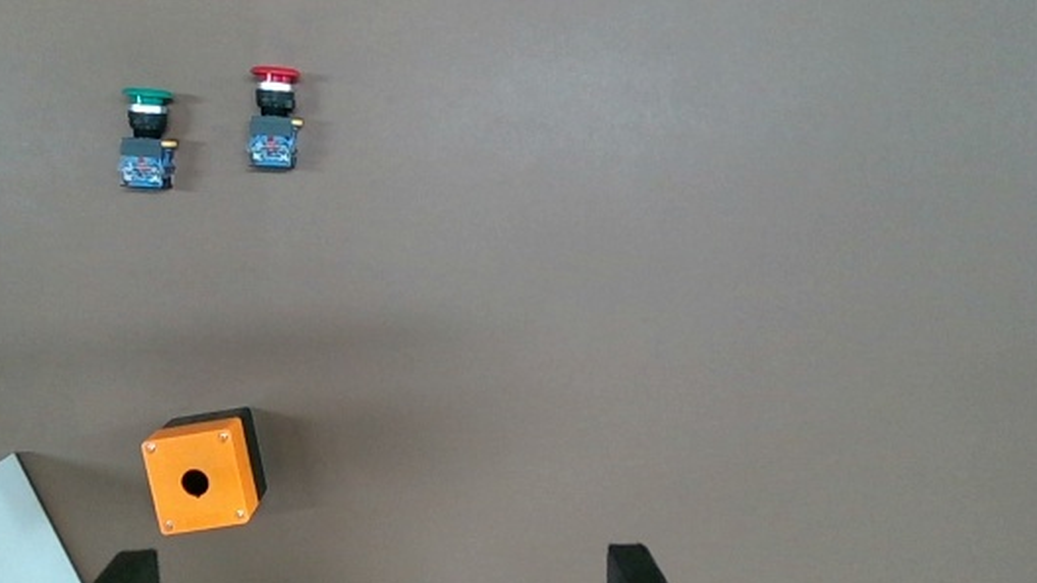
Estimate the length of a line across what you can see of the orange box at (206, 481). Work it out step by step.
Actual span ~ 8.8 cm
Edge pixels: (194, 417), (216, 527)
Span in pixels = sqrt((216 - 194)**2 + (527 - 417)**2) = 112 px
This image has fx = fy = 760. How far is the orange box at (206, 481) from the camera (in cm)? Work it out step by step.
Distance = focal length * actual span / span in pixels = 760 * 8.8 / 112 = 59.7 cm
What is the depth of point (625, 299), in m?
0.631
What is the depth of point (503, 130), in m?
0.616
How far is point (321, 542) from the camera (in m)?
0.662
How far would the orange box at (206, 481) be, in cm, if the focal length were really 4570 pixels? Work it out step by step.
Distance = focal length * actual span / span in pixels = 4570 * 8.8 / 112 = 359.1 cm
